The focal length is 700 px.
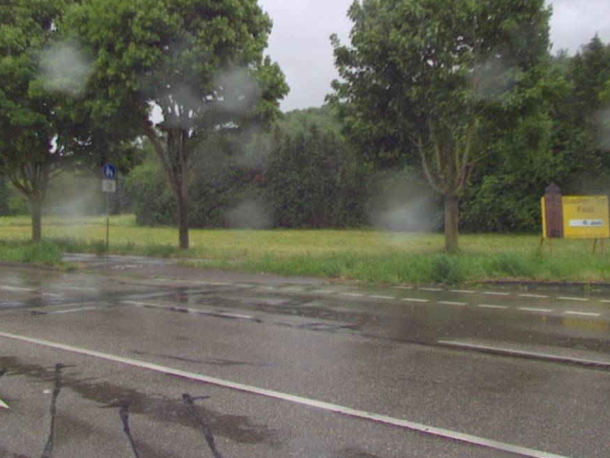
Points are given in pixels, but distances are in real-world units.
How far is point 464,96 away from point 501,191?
91.9 ft

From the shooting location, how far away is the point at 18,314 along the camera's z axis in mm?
10496

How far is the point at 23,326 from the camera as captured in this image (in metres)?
9.23

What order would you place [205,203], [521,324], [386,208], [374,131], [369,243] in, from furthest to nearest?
[205,203] > [386,208] > [369,243] > [374,131] > [521,324]

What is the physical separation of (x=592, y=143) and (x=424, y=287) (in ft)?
110

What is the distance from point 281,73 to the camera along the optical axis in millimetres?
23707

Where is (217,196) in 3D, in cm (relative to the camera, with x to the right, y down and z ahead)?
(-856, -307, 6803)

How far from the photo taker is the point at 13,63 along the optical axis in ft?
88.7

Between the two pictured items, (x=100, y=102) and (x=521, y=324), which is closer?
(x=521, y=324)

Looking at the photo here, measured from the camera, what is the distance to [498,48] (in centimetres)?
2019

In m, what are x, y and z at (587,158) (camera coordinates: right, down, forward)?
(16.61, -4.09, 43.20)

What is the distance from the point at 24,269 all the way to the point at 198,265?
5.43 meters

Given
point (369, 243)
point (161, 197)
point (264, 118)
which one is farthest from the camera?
point (161, 197)

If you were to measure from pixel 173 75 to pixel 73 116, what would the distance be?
25.2 ft

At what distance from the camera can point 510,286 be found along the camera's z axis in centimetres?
1518

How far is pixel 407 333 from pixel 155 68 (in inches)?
430

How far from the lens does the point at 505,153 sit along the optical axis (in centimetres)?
2088

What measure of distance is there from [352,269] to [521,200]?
1280 inches

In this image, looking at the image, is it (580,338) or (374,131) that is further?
(580,338)

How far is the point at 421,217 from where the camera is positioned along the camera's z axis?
5089 centimetres

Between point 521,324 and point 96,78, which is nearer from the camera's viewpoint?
point 521,324

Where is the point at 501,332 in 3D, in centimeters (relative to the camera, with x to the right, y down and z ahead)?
(416, 214, 1552)

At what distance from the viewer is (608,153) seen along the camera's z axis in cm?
4373
